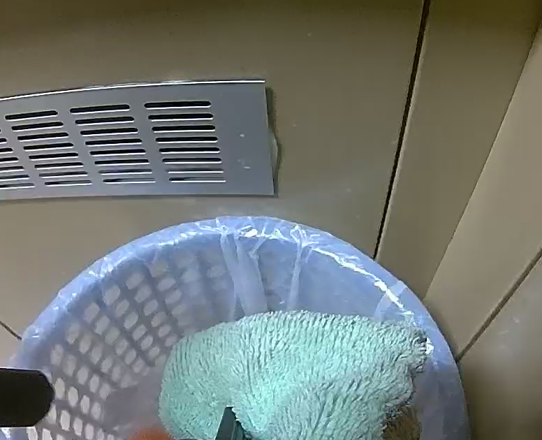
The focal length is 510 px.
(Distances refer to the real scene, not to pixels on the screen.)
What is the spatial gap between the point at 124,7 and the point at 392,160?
13.7 centimetres

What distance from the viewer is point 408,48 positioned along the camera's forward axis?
0.188 meters

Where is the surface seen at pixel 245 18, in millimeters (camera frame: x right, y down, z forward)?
(-9, -75, 184)

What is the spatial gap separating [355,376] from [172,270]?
21.7 cm

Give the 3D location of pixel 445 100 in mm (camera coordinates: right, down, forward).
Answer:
(72, -52, 208)

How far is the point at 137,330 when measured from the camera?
0.315 metres

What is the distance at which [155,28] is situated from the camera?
189 millimetres

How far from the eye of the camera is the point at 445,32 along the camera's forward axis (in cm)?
18.0

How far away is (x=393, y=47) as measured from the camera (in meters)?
0.189

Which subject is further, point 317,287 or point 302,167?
point 317,287

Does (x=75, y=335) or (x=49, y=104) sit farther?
(x=75, y=335)

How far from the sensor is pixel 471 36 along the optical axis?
180 mm

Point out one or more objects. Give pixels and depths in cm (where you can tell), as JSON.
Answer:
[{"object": "mint-green terry cloth", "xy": [309, 392], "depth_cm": 9.5}, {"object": "metal vent grille", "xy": [78, 148], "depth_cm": 24.8}, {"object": "pale blue mesh trash bin", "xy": [106, 323]}]

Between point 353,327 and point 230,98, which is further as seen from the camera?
point 230,98

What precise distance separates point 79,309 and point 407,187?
0.187m

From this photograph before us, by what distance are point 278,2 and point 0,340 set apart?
0.479m

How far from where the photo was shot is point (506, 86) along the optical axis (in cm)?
19.6

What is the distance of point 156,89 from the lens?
0.708 ft
